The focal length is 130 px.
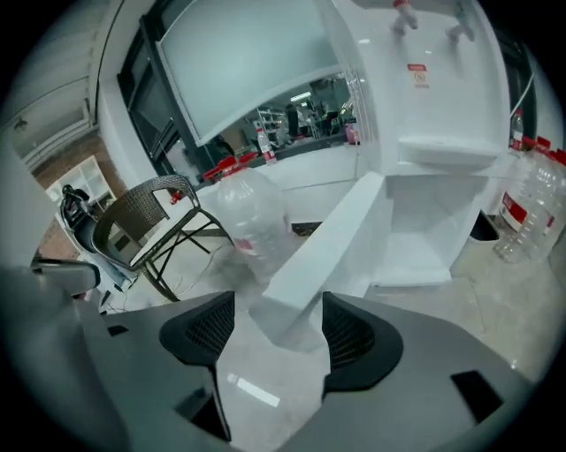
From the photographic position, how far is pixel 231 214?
1.334 feet

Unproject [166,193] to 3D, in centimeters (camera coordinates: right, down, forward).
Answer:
(-156.1, -43.2, 143.2)

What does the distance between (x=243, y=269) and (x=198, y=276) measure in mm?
340

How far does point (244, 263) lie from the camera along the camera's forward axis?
2.419ft

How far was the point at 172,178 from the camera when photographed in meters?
0.61

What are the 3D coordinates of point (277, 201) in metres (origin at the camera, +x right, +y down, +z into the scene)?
(-0.021, -0.084, 0.454)

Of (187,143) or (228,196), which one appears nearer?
(228,196)

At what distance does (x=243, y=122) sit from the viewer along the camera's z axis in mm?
810

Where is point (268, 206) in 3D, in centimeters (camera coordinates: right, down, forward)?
(-4.9, -6.5, 43.0)

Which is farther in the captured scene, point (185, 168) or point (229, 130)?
point (185, 168)

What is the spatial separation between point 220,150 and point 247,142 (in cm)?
30.3

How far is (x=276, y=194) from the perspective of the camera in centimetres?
45.2

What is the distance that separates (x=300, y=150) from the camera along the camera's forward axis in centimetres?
74.8

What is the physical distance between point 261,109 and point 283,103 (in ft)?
0.48

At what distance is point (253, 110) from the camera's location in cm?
70.6

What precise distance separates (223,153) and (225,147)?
0.06m

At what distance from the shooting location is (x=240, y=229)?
0.42 metres

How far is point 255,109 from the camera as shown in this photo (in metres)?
0.70

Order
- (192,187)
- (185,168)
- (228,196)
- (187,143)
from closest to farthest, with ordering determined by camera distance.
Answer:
(228,196) → (192,187) → (187,143) → (185,168)

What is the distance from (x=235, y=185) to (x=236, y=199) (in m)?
0.05

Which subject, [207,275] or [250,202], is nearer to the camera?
[250,202]

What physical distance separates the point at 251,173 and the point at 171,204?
5.763ft

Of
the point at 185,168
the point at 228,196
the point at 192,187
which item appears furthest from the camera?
the point at 185,168
